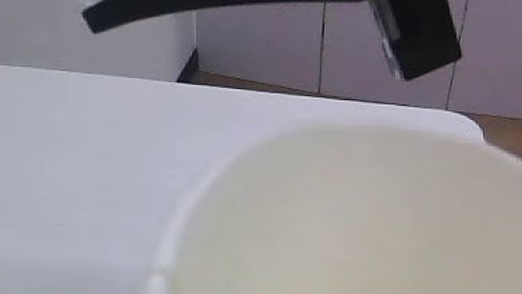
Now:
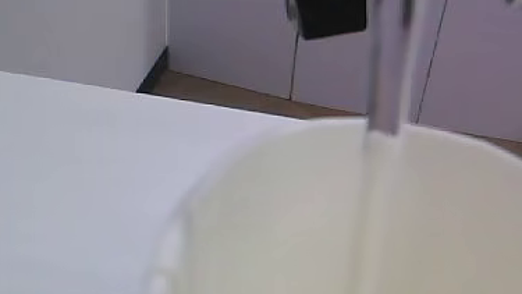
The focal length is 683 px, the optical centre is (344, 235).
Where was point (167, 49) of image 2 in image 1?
[196, 51]
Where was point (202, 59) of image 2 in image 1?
[230, 59]
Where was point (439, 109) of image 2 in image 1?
[468, 94]
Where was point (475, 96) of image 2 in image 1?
[504, 79]
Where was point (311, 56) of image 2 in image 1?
[337, 49]
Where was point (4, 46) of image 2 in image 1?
[42, 55]
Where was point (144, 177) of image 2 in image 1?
[185, 162]
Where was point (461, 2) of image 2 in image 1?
out of view
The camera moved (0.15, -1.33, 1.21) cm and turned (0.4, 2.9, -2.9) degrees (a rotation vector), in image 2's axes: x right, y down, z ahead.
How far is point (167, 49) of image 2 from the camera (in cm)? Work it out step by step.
Match in image 1: (196, 51)
Lens distortion: small
With the camera's turn undone = (196, 51) rotated by (-0.4, -2.9, 2.9) degrees = (169, 46)
Parallax in y = 46 - 49 = -3 px, too small to triangulate
Depth ≈ 201.9 cm
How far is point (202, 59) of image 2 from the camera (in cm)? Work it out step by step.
Match in image 1: (230, 59)
Lens distortion: small
With the camera's turn undone = (230, 59) rotated by (-0.4, -2.9, 2.9) degrees = (203, 56)
Parallax in y = 56 - 59 = -3 px, too small to triangulate
Depth ≈ 203.5 cm
